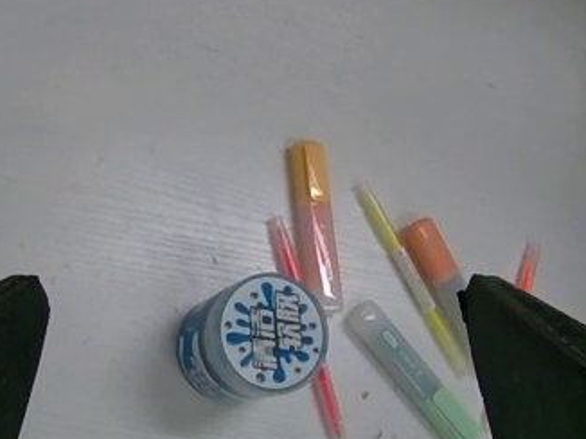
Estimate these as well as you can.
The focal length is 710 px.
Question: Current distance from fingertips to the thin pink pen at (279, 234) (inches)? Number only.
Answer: 12.0

